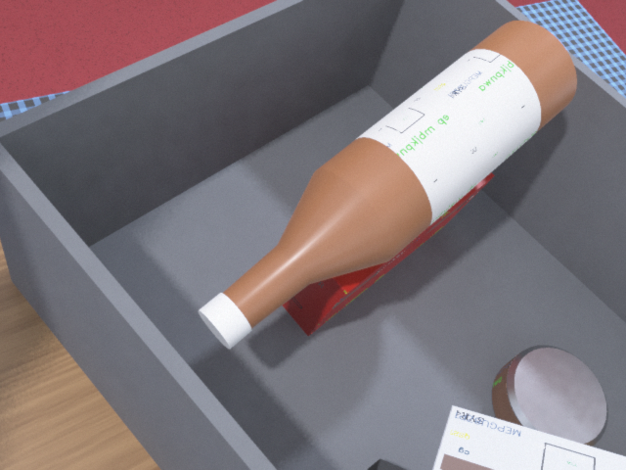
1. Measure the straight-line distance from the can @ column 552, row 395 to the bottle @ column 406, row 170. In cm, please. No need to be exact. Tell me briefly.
approx 23 cm
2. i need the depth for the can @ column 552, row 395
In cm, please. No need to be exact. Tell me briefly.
Somewhere near 53 cm.
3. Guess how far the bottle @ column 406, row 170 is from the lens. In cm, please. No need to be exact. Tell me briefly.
The bottle @ column 406, row 170 sits about 43 cm away.
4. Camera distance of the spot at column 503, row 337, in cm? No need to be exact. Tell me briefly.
Depth: 59 cm.
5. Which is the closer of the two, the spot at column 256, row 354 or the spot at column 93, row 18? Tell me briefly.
It looks like the spot at column 256, row 354 is nearer.
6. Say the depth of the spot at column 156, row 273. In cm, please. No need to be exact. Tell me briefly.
Its depth is about 54 cm.
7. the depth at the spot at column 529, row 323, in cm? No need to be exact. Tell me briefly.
The camera is 60 cm from the spot at column 529, row 323.
